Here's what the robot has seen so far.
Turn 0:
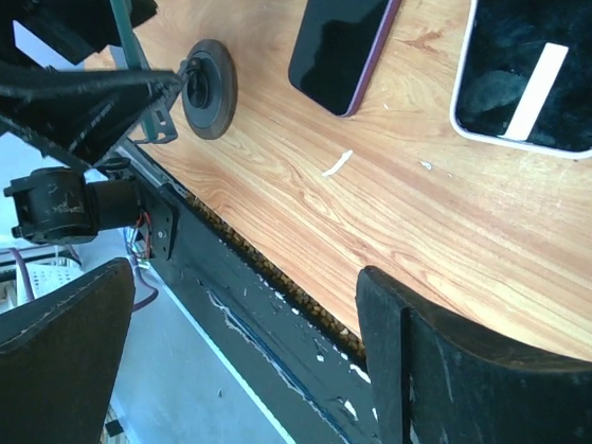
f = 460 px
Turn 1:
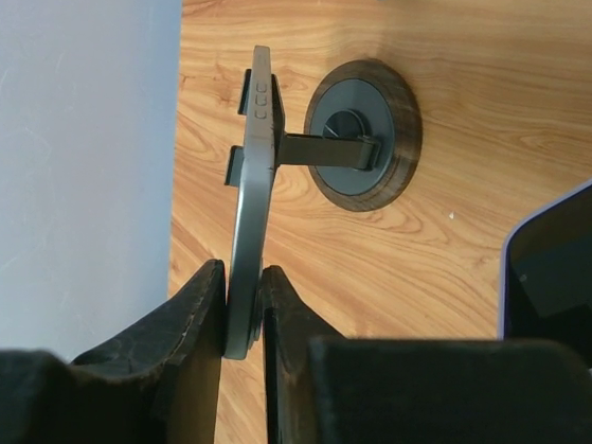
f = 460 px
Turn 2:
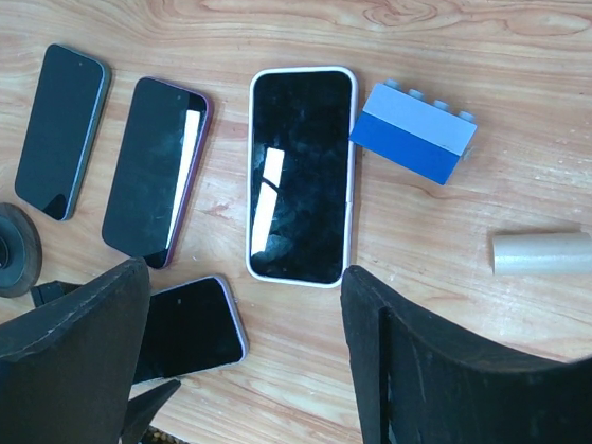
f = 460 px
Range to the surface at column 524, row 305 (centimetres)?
It's about 29.5cm away.
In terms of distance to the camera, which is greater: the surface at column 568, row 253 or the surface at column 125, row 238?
The farther one is the surface at column 125, row 238.
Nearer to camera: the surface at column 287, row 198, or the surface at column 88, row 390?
Going with the surface at column 88, row 390.
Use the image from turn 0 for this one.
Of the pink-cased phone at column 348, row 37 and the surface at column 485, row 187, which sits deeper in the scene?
The pink-cased phone at column 348, row 37 is further away.
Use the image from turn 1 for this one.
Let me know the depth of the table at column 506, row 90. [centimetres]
Looks like 21.9cm.
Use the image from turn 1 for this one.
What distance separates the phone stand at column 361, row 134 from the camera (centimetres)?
Roughly 27.1cm.
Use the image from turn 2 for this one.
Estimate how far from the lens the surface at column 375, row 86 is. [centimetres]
Approximately 30.8cm.
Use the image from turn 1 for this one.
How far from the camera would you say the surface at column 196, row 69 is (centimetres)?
Looks like 45.8cm.
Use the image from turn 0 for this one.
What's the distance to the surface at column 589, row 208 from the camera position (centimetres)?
It's roughly 21.7cm from the lens.
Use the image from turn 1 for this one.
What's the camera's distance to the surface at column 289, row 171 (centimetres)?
Approximately 35.5cm.
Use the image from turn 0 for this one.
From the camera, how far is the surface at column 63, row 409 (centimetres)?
It's 9.4cm away.
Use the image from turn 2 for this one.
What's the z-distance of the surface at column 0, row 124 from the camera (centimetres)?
Looks like 41.3cm.
